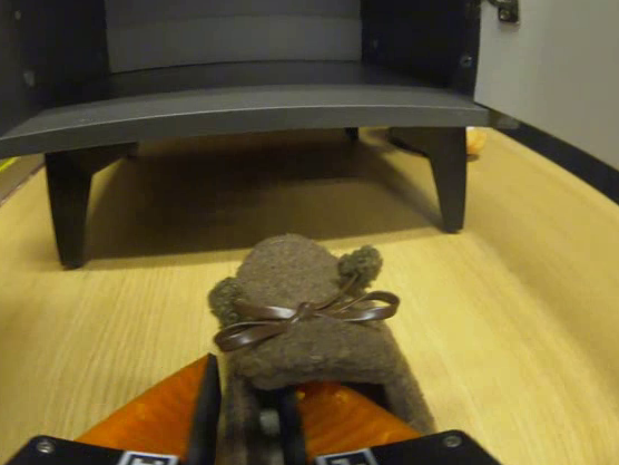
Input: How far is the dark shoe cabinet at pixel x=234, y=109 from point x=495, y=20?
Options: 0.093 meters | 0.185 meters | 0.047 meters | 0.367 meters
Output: 0.185 meters
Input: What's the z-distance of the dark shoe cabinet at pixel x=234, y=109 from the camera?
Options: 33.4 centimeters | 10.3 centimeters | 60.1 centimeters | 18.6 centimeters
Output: 18.6 centimeters
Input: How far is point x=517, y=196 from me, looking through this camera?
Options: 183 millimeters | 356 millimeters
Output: 356 millimeters
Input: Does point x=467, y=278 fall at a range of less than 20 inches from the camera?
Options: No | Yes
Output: Yes
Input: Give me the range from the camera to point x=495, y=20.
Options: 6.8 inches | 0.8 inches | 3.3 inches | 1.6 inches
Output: 6.8 inches
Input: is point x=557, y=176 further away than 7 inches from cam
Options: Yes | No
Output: Yes
